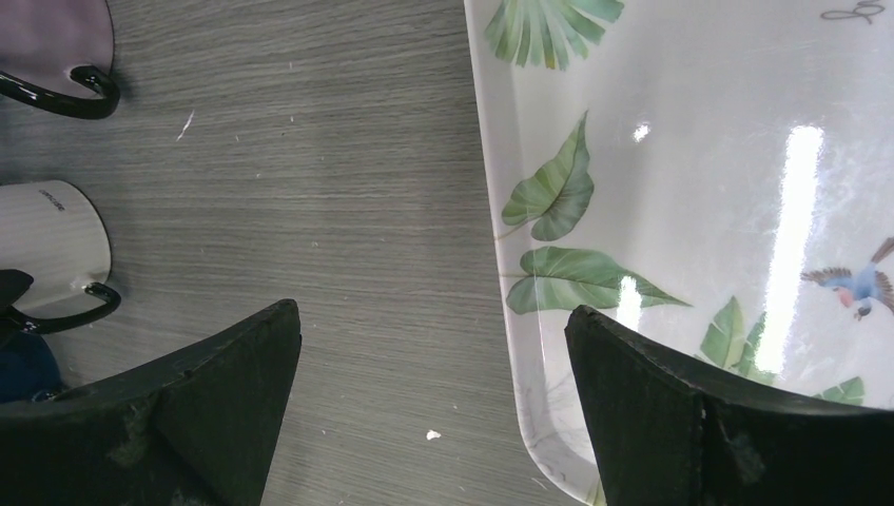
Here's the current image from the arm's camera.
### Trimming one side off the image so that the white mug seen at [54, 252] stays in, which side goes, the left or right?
right

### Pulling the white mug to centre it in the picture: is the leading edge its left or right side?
right

